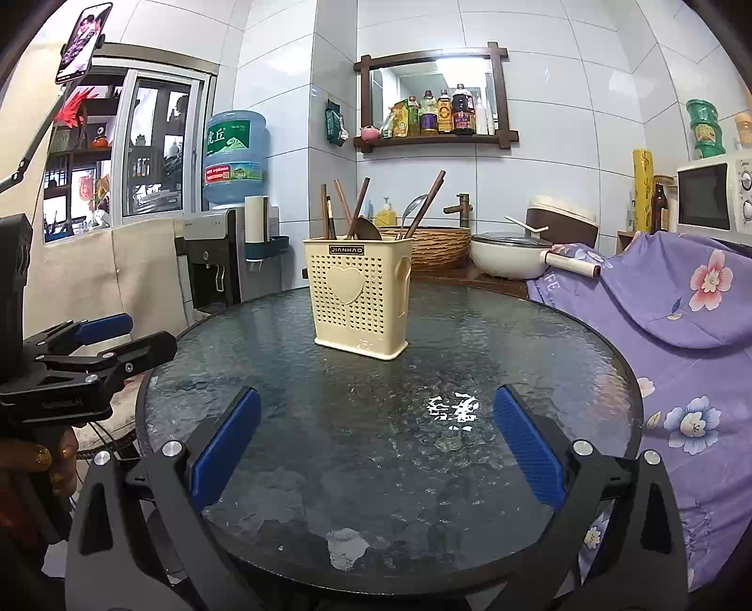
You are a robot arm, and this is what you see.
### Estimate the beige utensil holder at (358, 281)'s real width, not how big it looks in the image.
about 137 millimetres

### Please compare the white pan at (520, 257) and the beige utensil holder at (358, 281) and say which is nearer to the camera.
the beige utensil holder

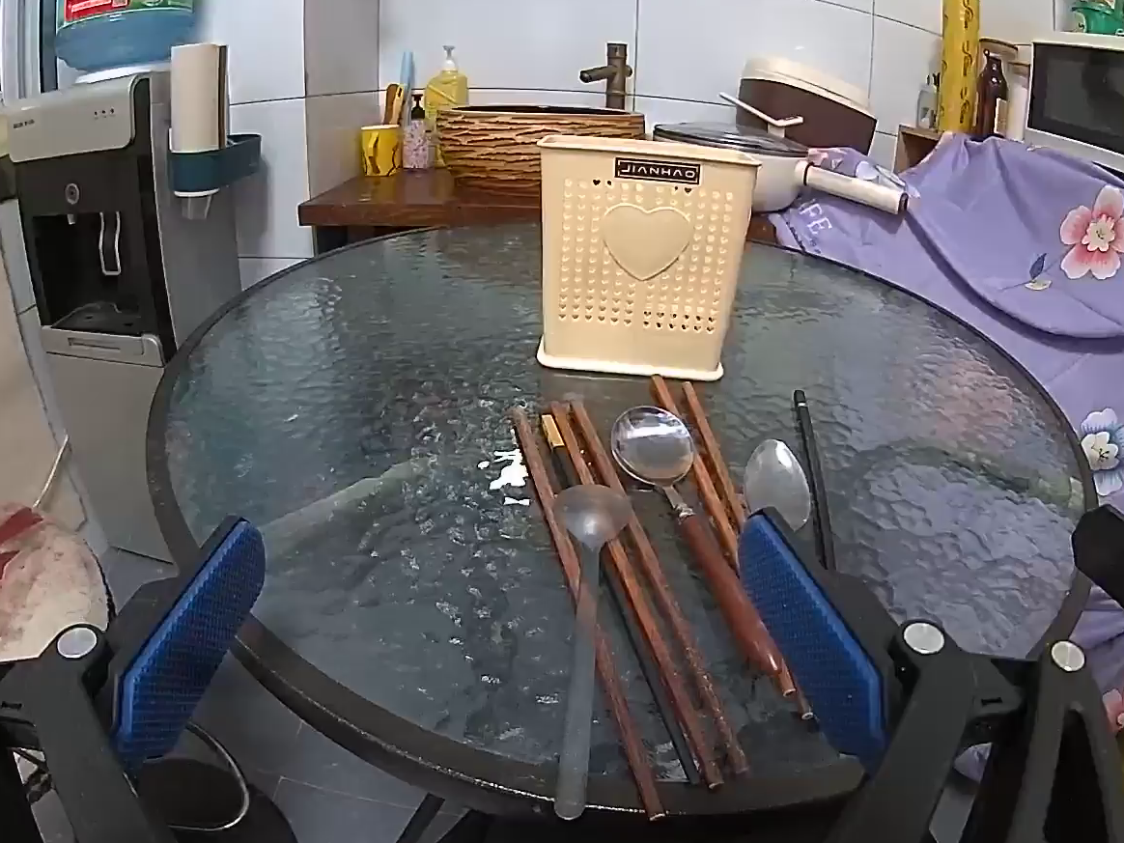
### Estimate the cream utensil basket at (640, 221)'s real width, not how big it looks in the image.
about 130 millimetres

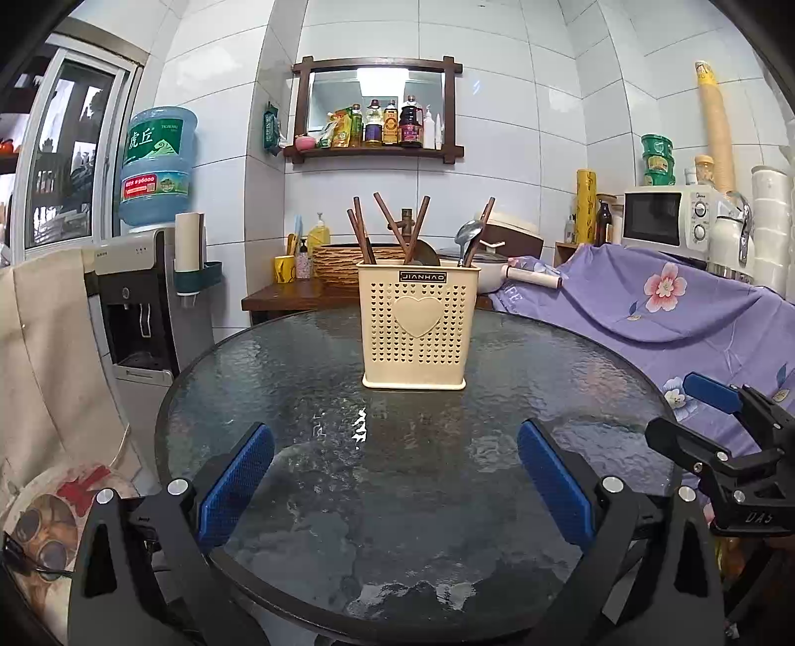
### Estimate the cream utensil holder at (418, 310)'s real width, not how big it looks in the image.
about 130 millimetres

